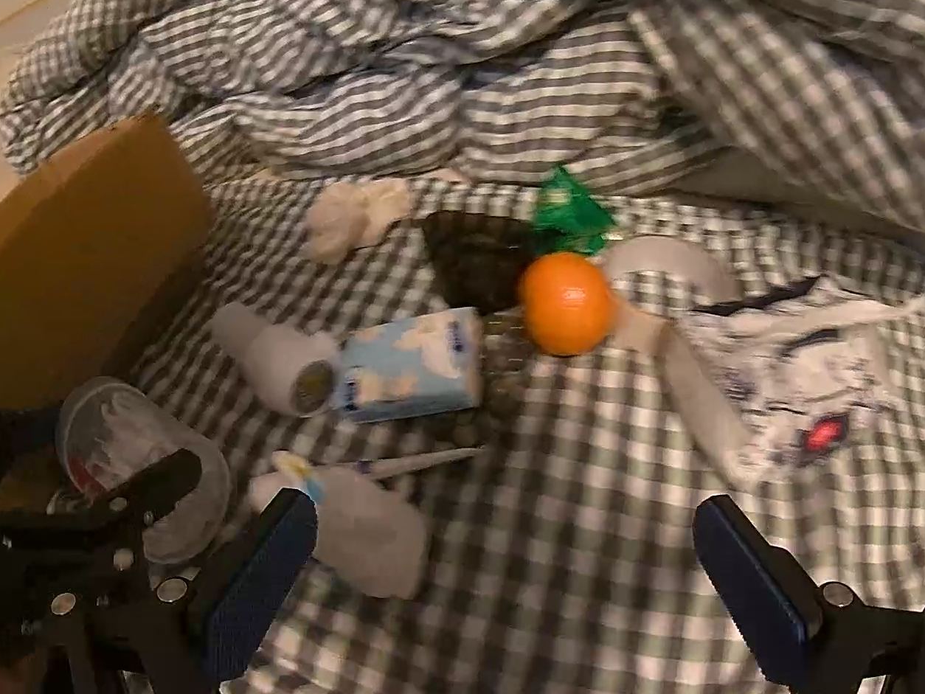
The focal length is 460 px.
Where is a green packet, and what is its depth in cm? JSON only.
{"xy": [566, 222], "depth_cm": 28.7}
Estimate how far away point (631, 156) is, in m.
0.314
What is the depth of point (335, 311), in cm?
28.3
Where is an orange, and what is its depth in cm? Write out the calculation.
Location: (566, 299)
Edges: (559, 252), (577, 354)
Apparent size = sqrt((577 - 559)^2 + (354 - 252)^2) = 104 px
Physical size ≈ 5.5 cm
Depth = focal length * physical size / apparent size = 460 * 5.5 / 104 = 24.3 cm
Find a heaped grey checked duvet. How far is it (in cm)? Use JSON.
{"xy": [619, 26], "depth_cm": 26.3}
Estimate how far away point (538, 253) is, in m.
0.262
